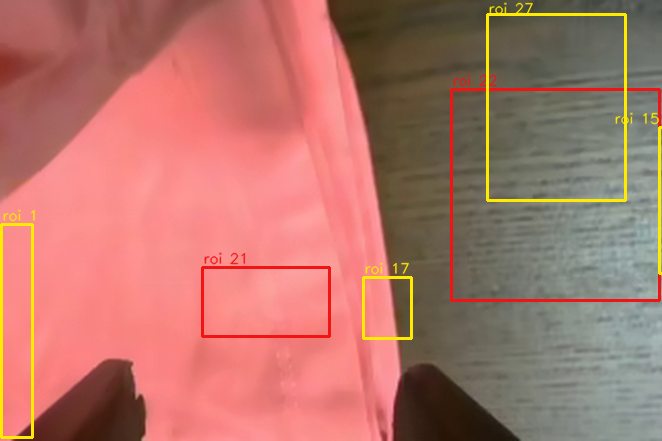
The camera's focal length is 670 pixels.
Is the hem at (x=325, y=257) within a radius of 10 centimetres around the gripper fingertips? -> Yes.
